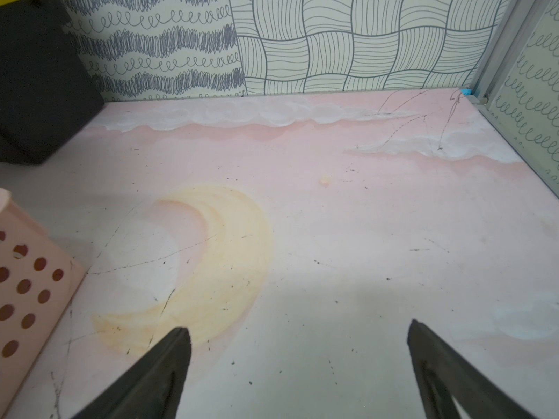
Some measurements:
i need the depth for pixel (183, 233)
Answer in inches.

I'd estimate 8.7 inches.

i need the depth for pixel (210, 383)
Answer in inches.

I'd estimate 5.8 inches.

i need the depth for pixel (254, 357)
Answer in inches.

I'd estimate 6.0 inches.

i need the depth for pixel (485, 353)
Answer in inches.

I'd estimate 5.4 inches.

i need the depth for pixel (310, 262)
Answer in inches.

I'd estimate 7.4 inches.

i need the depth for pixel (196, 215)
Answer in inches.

I'd estimate 9.1 inches.

